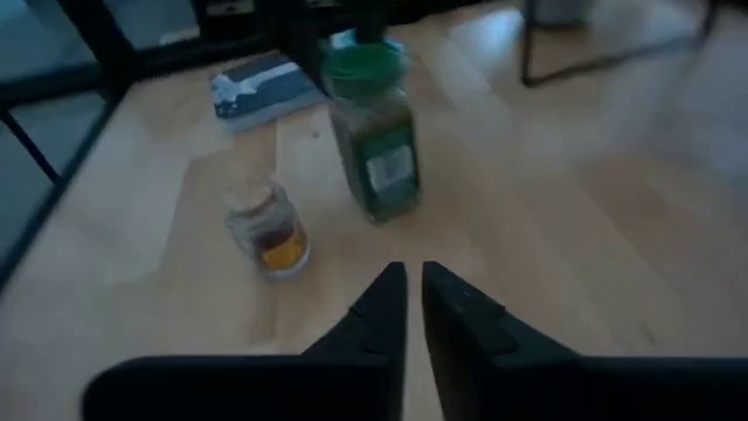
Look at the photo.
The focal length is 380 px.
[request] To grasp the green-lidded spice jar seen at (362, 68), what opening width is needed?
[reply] 4.6cm
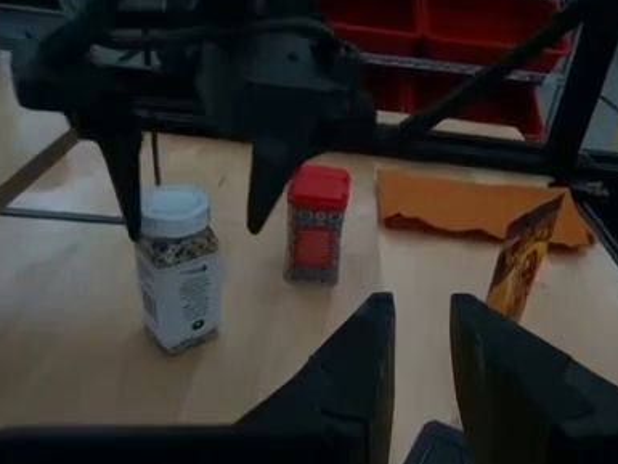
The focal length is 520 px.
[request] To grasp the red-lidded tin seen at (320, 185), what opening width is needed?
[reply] 4.1cm
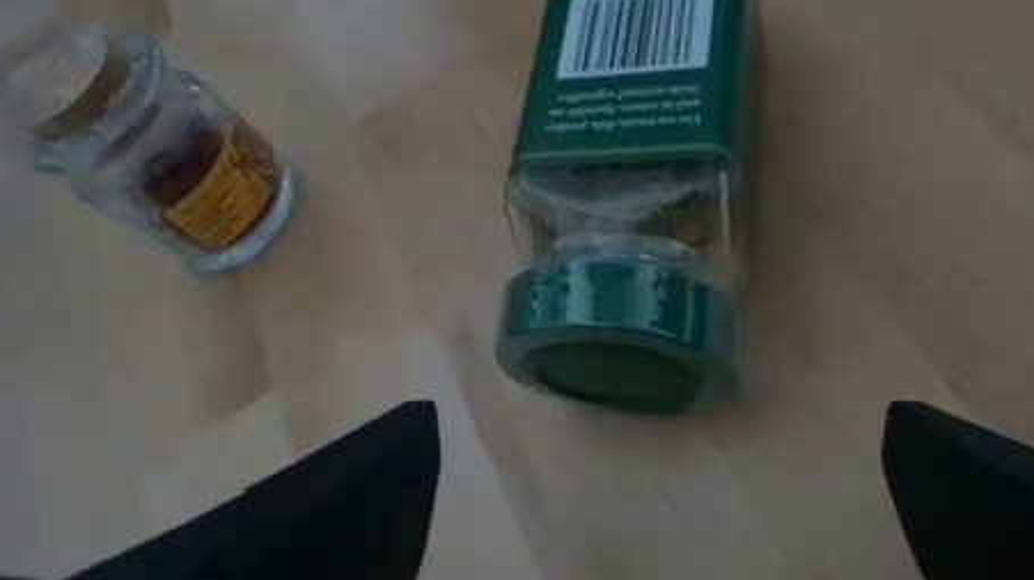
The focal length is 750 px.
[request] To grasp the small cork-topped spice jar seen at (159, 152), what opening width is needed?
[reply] 3.9cm
